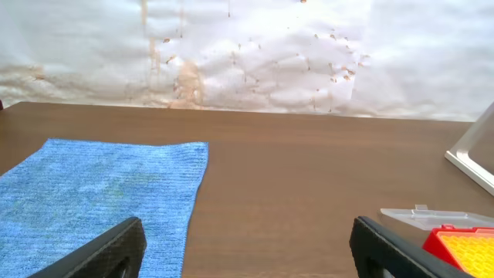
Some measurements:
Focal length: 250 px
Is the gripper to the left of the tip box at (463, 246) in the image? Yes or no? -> Yes.
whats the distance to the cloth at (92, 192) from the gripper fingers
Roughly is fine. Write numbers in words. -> Thirty-three centimetres.
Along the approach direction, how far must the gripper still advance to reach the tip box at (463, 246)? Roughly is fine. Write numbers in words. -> Eleven centimetres.
